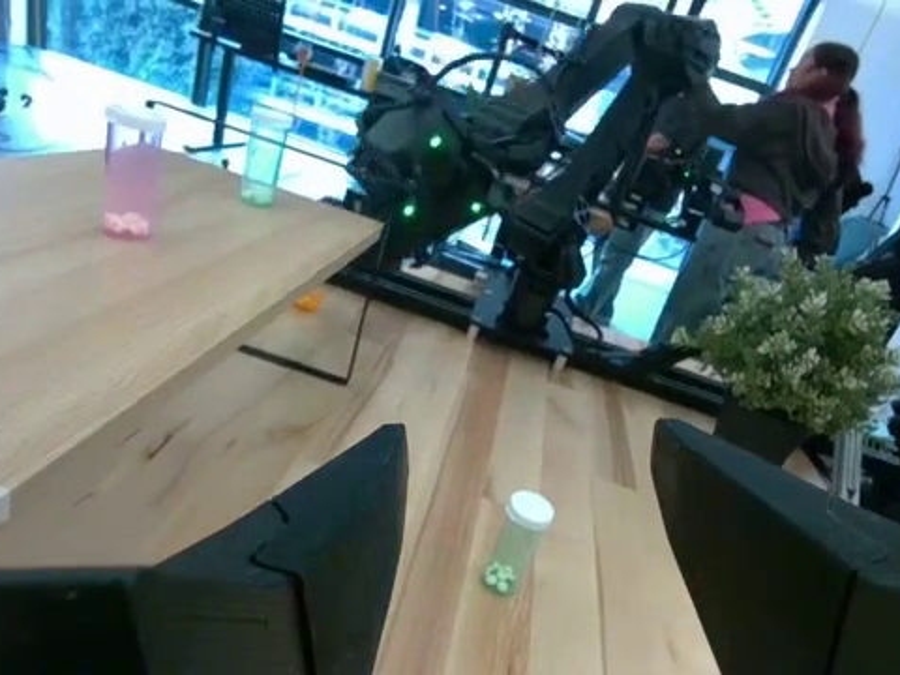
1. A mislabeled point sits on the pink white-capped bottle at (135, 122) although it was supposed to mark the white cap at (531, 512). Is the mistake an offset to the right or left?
left
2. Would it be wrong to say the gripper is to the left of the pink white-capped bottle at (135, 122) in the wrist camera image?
yes
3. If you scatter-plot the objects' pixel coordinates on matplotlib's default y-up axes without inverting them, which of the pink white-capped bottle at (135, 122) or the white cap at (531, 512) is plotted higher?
the white cap
